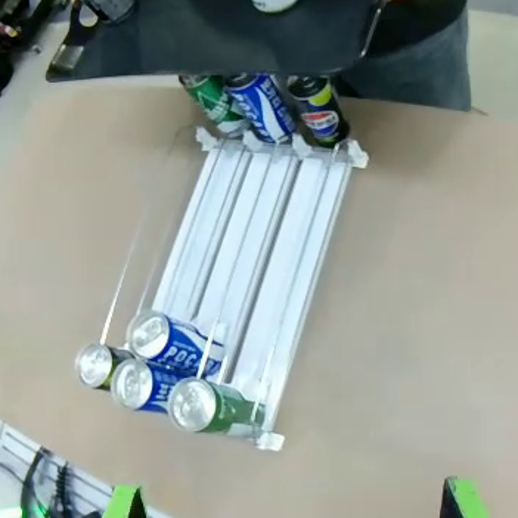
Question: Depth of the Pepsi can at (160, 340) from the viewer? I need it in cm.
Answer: ~52.5 cm

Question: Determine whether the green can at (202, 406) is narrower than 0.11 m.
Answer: Yep

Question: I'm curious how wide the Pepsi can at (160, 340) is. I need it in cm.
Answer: ~4.9 cm

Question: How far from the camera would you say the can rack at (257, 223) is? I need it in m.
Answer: ~0.677 m

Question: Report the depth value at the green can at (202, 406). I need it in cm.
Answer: ~49.6 cm

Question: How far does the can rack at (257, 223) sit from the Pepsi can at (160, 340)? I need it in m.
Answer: ~0.226 m

